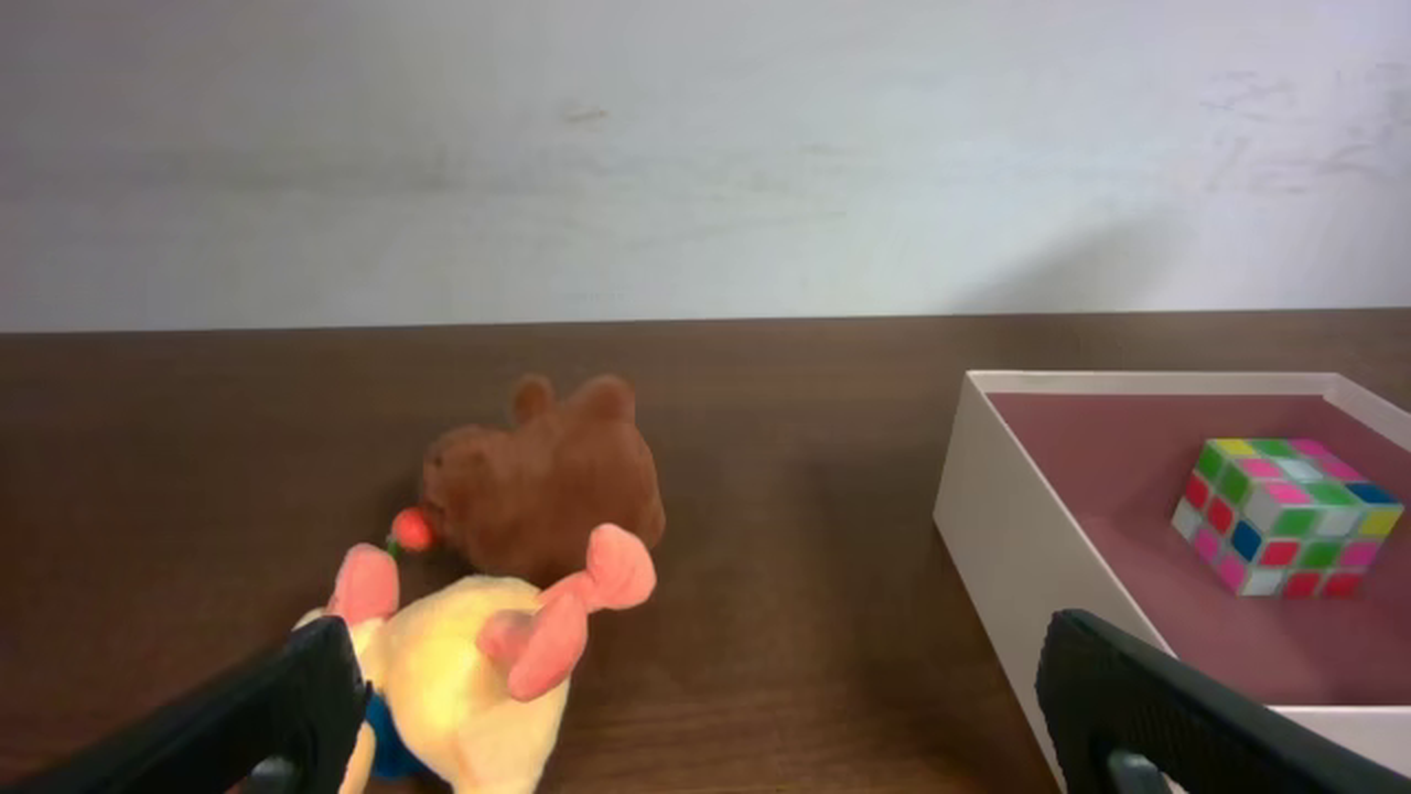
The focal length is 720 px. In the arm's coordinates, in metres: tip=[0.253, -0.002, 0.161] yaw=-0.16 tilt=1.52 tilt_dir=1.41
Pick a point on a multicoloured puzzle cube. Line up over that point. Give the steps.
Multicoloured puzzle cube: pixel (1286, 519)
Spot straight below the gripper: below the image
Offset right in the image ≈ 0.265 m
Offset up in the image ≈ 0.187 m
Image right, in the arm's axes = (cos(yaw), sin(yaw)) = (cos(-0.16), sin(-0.16)) = (0.987, -0.159)
Image up, in the arm's axes = (-sin(yaw), cos(yaw)) = (0.159, 0.987)
Move = offset right × image right + offset up × image up = 0.265 × (0.987, -0.159) + 0.187 × (0.159, 0.987) = (0.291, 0.142) m
Target = tip + move = (0.253, -0.002) + (0.291, 0.142) = (0.544, 0.140) m
Distance to move = √(0.291² + 0.142²) = 0.324 m
Lined up before the move (within 0.02 m)? 0.324 ≥ 0.02, so no
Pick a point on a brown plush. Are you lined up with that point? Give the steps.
Brown plush: pixel (552, 477)
Spot straight below the gripper: below the image
Offset right in the image ≈ -0.067 m
Offset up in the image ≈ 0.199 m
Image right, in the arm's axes = (cos(yaw), sin(yaw)) = (cos(-0.16), sin(-0.16)) = (0.987, -0.159)
Image up, in the arm's axes = (-sin(yaw), cos(yaw)) = (0.159, 0.987)
Move = offset right × image right + offset up × image up = -0.067 × (0.987, -0.159) + 0.199 × (0.159, 0.987) = (-0.034, 0.207) m
Target = tip + move = (0.253, -0.002) + (-0.034, 0.207) = (0.219, 0.205) m
Distance to move = √((-0.034)² + 0.207²) = 0.210 m
Lined up (within 0.02 m)? 0.210 ≥ 0.02, so no
